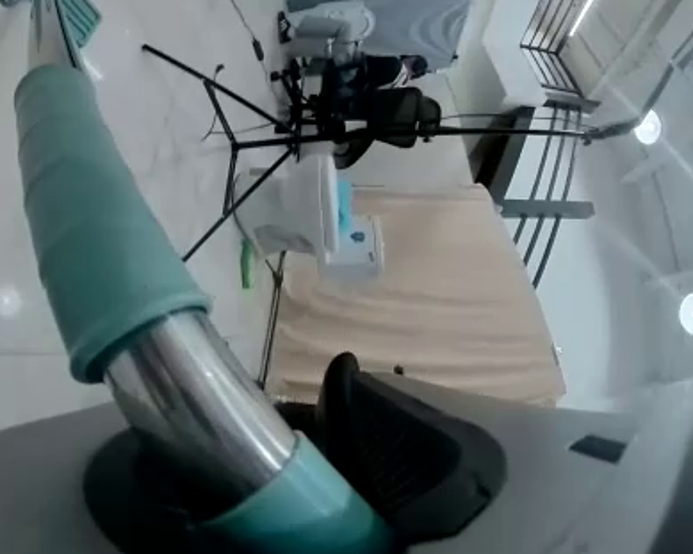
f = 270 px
Q: Measure how much further back pixel [433, 141] is relative to pixel [323, 259]. A rough figure will do.
A: 1.3 metres
Q: which is deeper pixel [369, 170] or pixel [221, 4]
A: pixel [369, 170]
Q: Can you estimate how far pixel [221, 4] is from pixel [421, 211]? A rough figure will do.
A: 1.9 metres
Q: How far back from the lens is pixel [456, 328]? A rough figure will do.
A: 1.6 metres
Q: Estimate how far from the lens pixel [421, 211] is. A rough figure will do.
A: 2.1 metres
